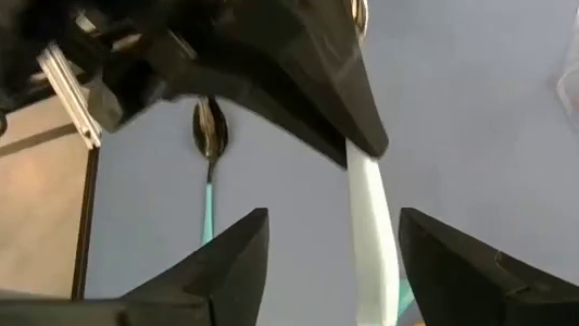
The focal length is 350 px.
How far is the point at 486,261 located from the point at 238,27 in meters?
0.09

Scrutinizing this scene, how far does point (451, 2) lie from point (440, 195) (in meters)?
0.19

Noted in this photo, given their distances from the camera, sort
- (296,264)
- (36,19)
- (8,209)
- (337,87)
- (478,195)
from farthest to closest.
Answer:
(8,209), (296,264), (478,195), (337,87), (36,19)

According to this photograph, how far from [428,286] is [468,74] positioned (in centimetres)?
27.2

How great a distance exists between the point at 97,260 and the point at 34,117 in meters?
0.26

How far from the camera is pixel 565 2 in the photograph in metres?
0.29

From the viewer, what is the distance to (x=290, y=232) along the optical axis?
313 millimetres

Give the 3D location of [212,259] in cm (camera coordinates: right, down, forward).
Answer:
(-1.5, 1.9, 7.1)

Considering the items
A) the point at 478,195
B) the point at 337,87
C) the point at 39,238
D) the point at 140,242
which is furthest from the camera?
the point at 39,238

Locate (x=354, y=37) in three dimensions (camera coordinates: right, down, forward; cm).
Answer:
(2.3, -4.4, 12.2)

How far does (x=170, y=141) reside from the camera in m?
0.40

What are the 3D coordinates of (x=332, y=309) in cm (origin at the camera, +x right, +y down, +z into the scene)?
(3.5, 11.5, 27.6)

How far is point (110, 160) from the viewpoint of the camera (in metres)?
0.43

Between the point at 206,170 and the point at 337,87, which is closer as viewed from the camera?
the point at 337,87

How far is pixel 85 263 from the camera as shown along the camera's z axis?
38.7 centimetres

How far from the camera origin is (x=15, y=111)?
53.3 centimetres

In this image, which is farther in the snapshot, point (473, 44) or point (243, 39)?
point (473, 44)

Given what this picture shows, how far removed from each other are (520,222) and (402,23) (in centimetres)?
21.5

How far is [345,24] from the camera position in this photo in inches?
4.68

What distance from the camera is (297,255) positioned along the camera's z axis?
303 mm

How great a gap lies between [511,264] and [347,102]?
69 millimetres

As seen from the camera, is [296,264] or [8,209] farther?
[8,209]

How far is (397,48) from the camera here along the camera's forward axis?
33.9 centimetres
